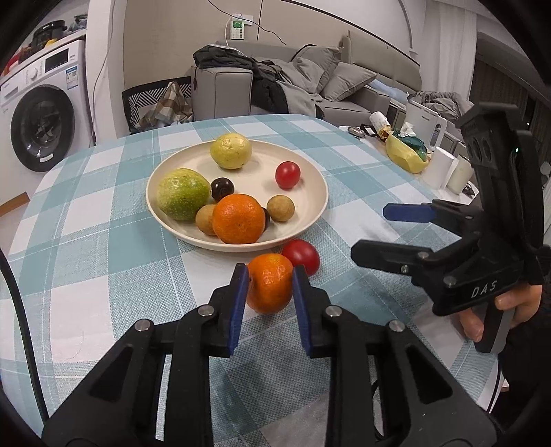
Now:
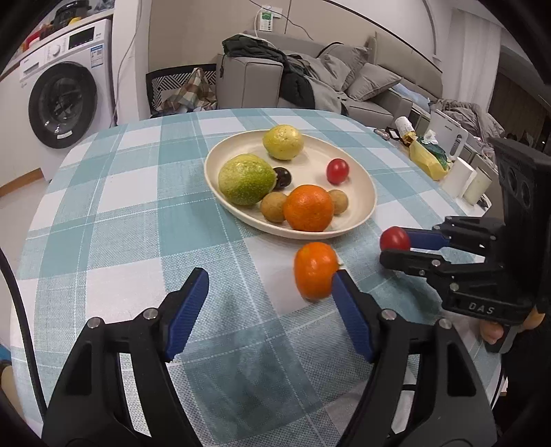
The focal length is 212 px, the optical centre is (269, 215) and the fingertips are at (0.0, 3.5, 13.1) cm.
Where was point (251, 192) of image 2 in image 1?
[183, 206]
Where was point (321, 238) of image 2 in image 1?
[257, 249]
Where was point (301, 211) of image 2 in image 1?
[224, 223]
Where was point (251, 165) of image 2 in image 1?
[181, 180]
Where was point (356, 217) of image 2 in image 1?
[304, 221]
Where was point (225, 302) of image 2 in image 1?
[159, 317]
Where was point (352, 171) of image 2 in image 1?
[304, 173]
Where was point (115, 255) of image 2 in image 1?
[72, 274]
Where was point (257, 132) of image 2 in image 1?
[207, 143]
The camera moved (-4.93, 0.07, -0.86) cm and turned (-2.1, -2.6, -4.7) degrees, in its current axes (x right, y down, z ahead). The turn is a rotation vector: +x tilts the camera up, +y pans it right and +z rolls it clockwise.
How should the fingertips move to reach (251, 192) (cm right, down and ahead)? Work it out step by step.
Same point in image 1: (183, 206)
Lens distortion: too large to triangulate
Depth by eye ~ 18.4 cm
Right of the camera = (x - centre x) * depth / focal length = (251 - 269) * 18.4 / 212 = -1.6 cm
Down from the camera = (y - centre y) * depth / focal length = (192 - 215) * 18.4 / 212 = -2.0 cm
From the fingertips = (right, down, depth) - fingertips = (-1.6, -2.0, 18.4) - (0.0, 3.5, 13.1) = (-1.6, -5.5, 5.3) cm
Is that point where the fingertips would close? no
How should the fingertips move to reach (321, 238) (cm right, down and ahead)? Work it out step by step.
Same point in image 1: (257, 249)
Lens distortion: small
With the camera's turn undone = (257, 249) rotated by (2.1, 2.6, 4.7) degrees = (264, 240)
Shift in x = 264 - 321 = -57 px
Pixels from centre = 264 - 269 = -5 px
Depth = (focal length * move right - pixels from centre * move ahead) / shift = (212 * (-4.93) - (-5) * (-0.86)) / (-57) = (-1045.16 - 4.3) / (-57) = -1049.46 / (-57) = 18.4 cm
Right of the camera = (x - centre x) * depth / focal length = (321 - 269) * 18.4 / 212 = 4.5 cm
Down from the camera = (y - centre y) * depth / focal length = (238 - 215) * 18.4 / 212 = 2.0 cm
From the fingertips = (right, down, depth) - fingertips = (4.5, 2.0, 18.4) - (0.0, 3.5, 13.1) = (4.5, -1.5, 5.3) cm
Is that point where the fingertips would close? no
